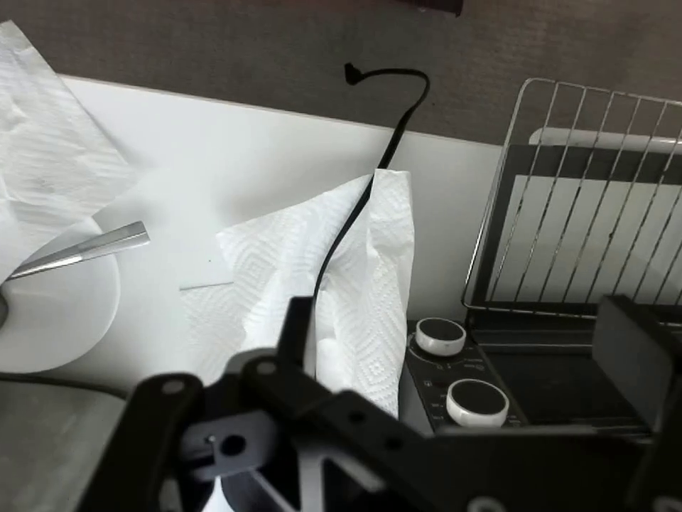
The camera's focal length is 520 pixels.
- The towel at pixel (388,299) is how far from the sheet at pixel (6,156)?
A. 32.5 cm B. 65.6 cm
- A
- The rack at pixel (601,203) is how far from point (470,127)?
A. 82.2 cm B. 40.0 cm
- A
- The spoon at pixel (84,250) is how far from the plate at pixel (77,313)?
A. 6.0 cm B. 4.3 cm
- A
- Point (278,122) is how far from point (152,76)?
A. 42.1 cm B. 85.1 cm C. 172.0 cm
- B
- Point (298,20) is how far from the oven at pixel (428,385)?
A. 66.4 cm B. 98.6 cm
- B
